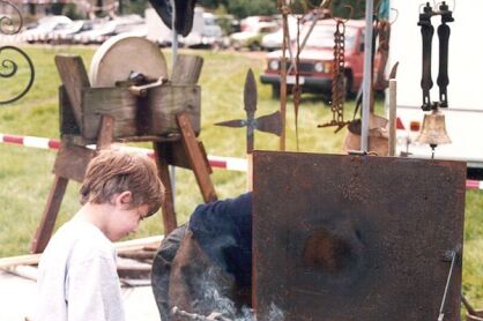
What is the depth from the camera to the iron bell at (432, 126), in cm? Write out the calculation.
Opposite edges: (434, 106), (434, 152)
Actual size parallel to the image plane ~ 22.1 cm
Size in the image = 152 - 106 = 46 px
Focal length ~ 1010 px
Distance = focal length * actual size / size in the image = 1010 * 22.1 / 46 = 485.2 cm
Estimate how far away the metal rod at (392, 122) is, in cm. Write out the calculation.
Opposite edges: (392, 77), (392, 157)
Actual size parallel to the image plane ~ 34.2 cm
Size in the image = 157 - 77 = 80 px
Distance = focal length * actual size / size in the image = 1010 * 34.2 / 80 = 431.8 cm
